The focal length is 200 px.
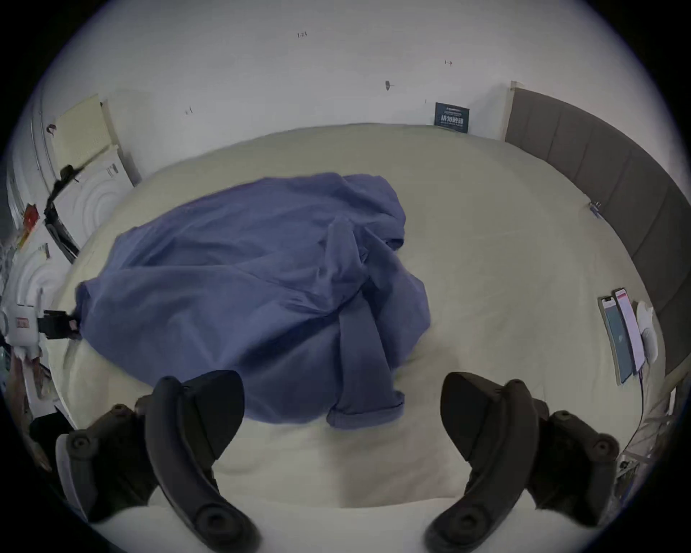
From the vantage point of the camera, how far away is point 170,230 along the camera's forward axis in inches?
12.06

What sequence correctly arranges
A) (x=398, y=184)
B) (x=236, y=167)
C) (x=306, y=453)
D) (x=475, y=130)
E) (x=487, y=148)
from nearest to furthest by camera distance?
1. (x=306, y=453)
2. (x=398, y=184)
3. (x=236, y=167)
4. (x=487, y=148)
5. (x=475, y=130)

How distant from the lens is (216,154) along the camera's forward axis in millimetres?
639

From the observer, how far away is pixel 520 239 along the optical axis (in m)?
0.208

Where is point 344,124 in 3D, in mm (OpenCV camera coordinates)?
(-6, -682, 752)

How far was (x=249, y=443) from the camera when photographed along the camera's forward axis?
105 millimetres

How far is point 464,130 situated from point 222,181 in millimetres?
1037

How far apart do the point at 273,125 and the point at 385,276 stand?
3.165 ft

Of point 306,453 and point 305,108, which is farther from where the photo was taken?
point 305,108

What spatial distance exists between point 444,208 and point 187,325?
14.61 inches

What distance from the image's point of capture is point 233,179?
1.231 feet

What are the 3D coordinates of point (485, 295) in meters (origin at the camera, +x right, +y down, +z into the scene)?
(0.134, 0.018, 0.166)

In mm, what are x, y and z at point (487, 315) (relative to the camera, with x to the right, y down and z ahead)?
(129, 35, 154)

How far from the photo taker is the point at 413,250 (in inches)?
8.04

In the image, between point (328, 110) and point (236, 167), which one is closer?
point (236, 167)

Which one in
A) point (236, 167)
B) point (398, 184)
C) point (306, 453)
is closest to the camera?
point (306, 453)

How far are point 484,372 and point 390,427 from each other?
0.085 m

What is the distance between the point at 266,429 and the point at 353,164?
1.352 feet

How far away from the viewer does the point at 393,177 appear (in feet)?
1.021

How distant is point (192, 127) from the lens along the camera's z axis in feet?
2.234

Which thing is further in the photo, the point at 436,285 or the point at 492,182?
the point at 492,182

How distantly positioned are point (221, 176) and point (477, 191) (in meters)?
0.554

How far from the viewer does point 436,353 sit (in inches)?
5.54
